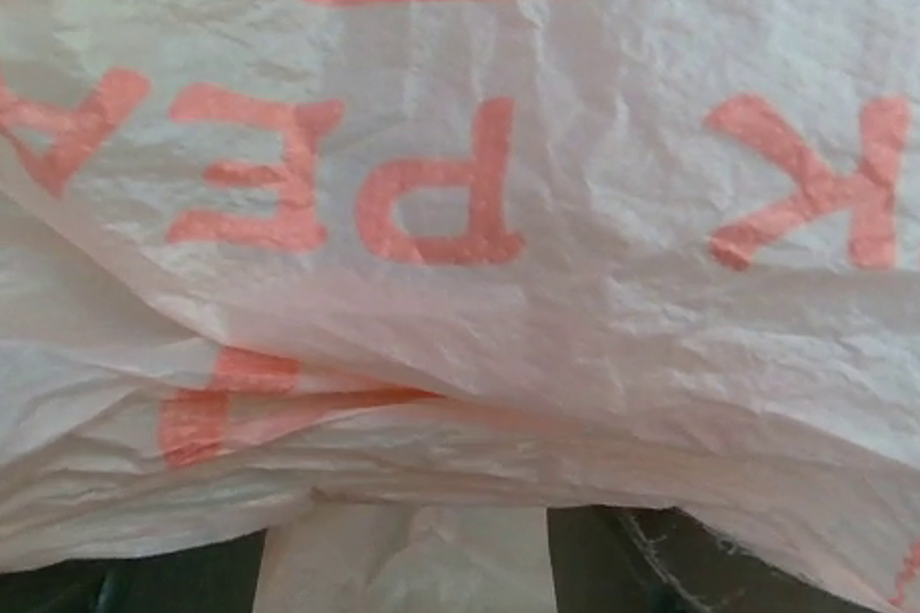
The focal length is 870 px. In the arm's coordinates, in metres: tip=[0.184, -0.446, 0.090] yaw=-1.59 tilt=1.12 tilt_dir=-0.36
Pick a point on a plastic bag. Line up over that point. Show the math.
Plastic bag: pixel (702, 139)
Where the gripper would land: (405, 440)
Error right in the image: about -0.009 m, after correcting for the viewing angle (in raw pixels, the point is right of the landing spot)
Error up in the image: about 0.031 m
Image right, in the arm's axes = (cos(yaw), sin(yaw)) = (cos(-1.59), sin(-1.59)) = (-0.019, -1.000)
Image up, in the arm's axes = (-sin(yaw), cos(yaw)) = (1.000, -0.019)
Move = error right * image right + error up * image up = -0.009 * (-0.019, -1.000) + 0.031 * (1.000, -0.019) = (0.031, 0.008) m
Goal = tip + move = (0.184, -0.446) + (0.031, 0.008) = (0.215, -0.438) m
Distance to move = sqrt(0.031^2 + 0.008^2) = 0.032 m
Already lined up (within 0.02 m)? 0.032 >= 0.02, so no
